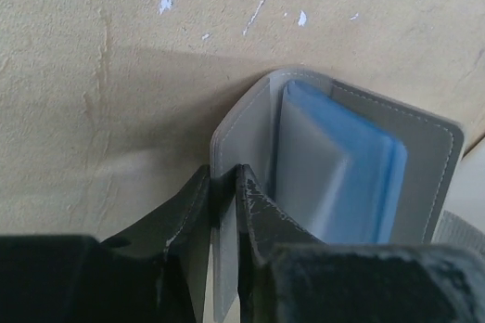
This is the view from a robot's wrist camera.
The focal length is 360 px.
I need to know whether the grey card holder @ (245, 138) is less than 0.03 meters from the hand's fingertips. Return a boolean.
True
